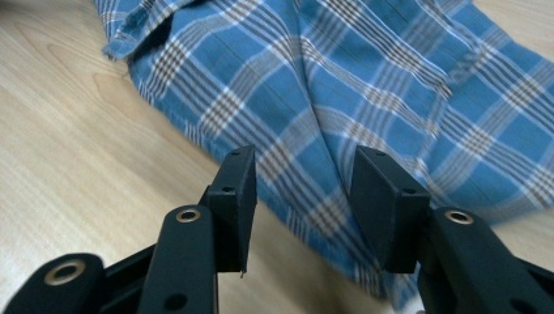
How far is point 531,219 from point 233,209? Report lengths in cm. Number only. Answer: 18.0
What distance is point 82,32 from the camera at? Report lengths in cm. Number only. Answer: 24.1
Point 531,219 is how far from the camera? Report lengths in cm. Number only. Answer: 16.0
